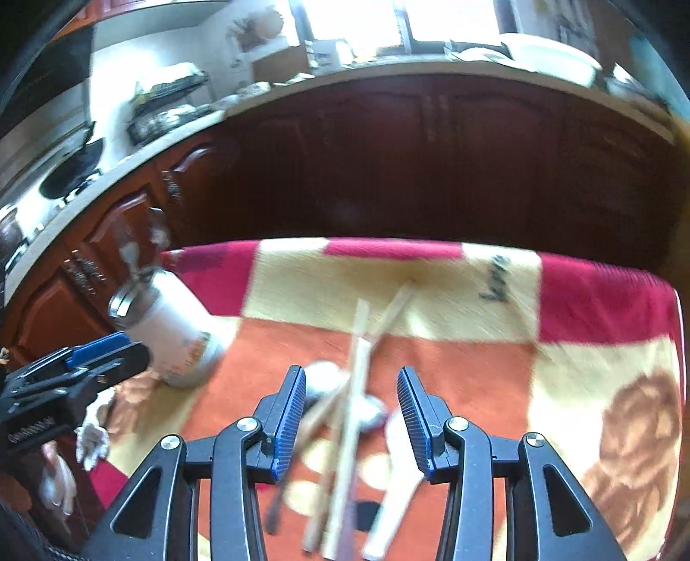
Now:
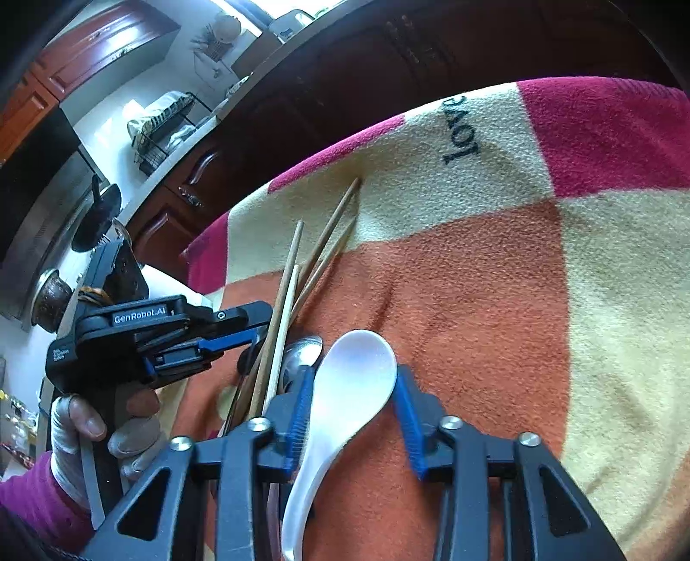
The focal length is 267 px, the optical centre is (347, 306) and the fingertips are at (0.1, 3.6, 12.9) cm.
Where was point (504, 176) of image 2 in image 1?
[513, 321]
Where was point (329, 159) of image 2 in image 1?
[398, 256]
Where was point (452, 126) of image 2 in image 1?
[492, 275]
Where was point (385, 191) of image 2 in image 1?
[436, 303]
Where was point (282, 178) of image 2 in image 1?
[340, 246]
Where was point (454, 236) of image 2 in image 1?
[478, 350]
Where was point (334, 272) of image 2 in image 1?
[385, 349]
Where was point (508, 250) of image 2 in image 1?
[505, 366]
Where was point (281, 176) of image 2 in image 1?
[339, 243]
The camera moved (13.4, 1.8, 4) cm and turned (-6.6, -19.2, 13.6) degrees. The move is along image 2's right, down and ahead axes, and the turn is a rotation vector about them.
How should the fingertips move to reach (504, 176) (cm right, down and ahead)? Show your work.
Match in image 1: (513, 321)
Lens distortion: too large to triangulate
Estimated depth ≈ 11.4 cm
Right of the camera ≈ 8.5 cm
Down from the camera ≈ -7.1 cm
Offset = (right, down, depth) - fingertips = (8.5, -7.1, 11.4) - (0.1, 3.6, 12.9) = (8.4, -10.7, -1.5) cm
Is that point where the fingertips would close? no
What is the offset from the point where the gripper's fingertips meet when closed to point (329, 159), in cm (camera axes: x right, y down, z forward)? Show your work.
Match in image 1: (398, 256)
Lens distortion: significant, but it mostly cancels in the depth
Corrected for the turn = (398, 256) rotated by (6.6, 19.2, -13.6) degrees = (484, 190)
Parallax in x = 484 - 329 = 155 px
Pixels from centre = 484 - 347 = 137 px
Depth = (focal length · move right - pixels from centre · move ahead) / parallax = (267 · 13.4 - 137 · 4) / 155 = (3577.8 - 548) / 155 = 3029.8 / 155 = 19.5 cm
Right of the camera ≈ -1.5 cm
Down from the camera ≈ -12.1 cm
Offset = (right, down, depth) - fingertips = (-1.5, -12.1, 19.5) - (0.1, 3.6, 12.9) = (-1.6, -15.7, 6.6) cm
Is that point where the fingertips would close? no
